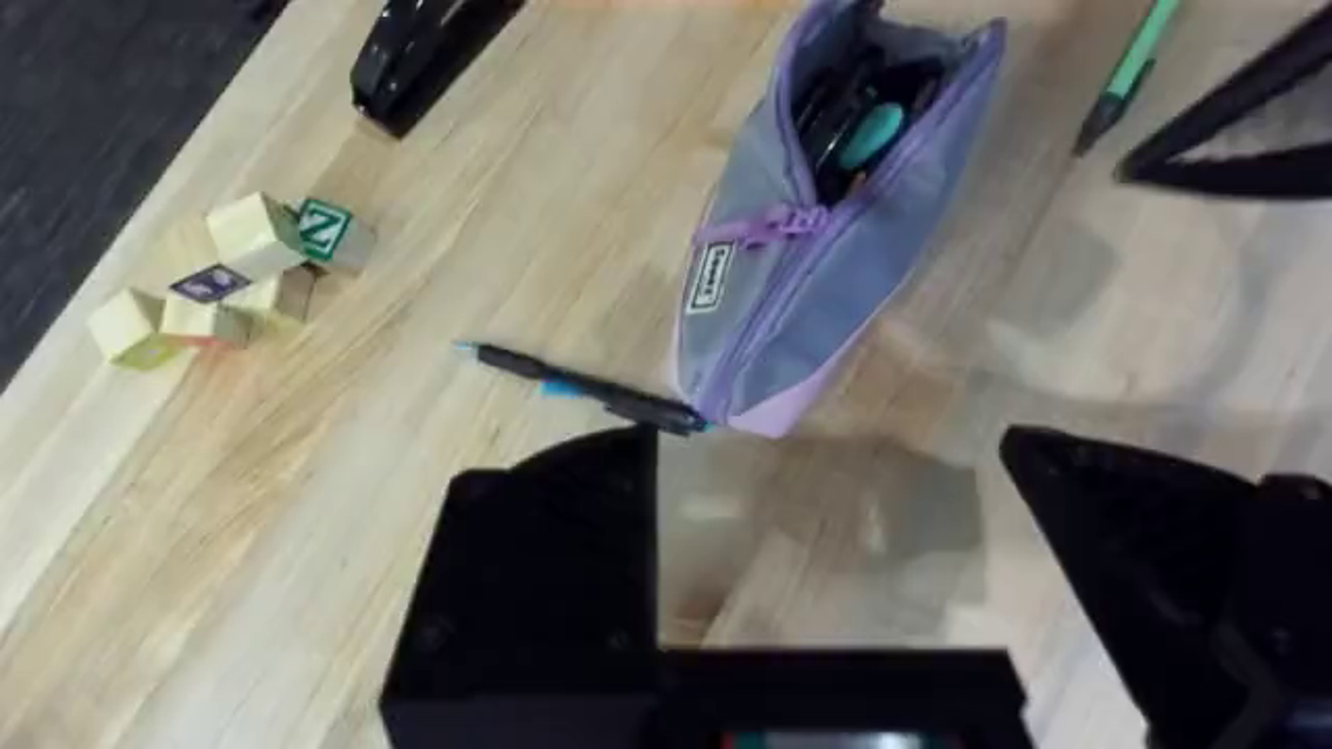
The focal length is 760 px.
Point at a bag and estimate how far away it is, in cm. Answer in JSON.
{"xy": [802, 263], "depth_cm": 31.2}
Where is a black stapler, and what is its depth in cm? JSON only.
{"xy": [431, 34], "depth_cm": 41.7}
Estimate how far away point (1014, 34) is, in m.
0.423
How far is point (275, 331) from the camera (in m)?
0.423
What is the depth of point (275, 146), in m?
0.447
